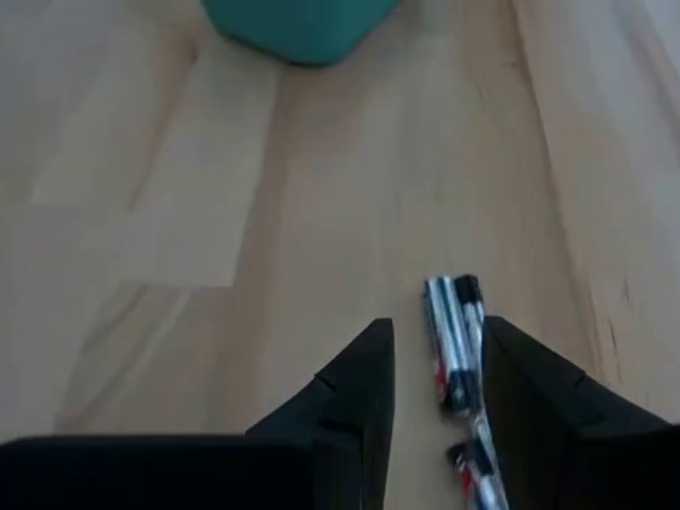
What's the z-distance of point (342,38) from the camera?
238 mm
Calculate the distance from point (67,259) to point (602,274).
215 mm
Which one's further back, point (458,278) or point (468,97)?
point (468,97)
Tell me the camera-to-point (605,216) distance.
199 mm
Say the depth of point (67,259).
188 mm
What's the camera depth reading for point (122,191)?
206 mm
